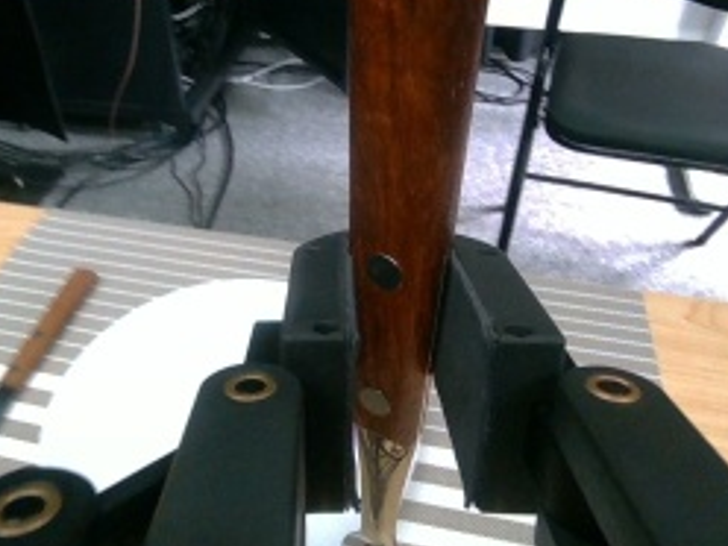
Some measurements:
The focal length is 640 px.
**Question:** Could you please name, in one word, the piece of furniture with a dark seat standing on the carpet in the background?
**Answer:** Chair

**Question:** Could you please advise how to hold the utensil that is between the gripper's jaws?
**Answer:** Firmly, by its wooden handle

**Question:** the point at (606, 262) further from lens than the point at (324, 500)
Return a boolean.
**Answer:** true

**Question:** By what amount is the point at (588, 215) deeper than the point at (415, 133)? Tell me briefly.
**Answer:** Estimated 142.4 cm.

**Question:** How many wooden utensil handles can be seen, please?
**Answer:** Two wooden handles

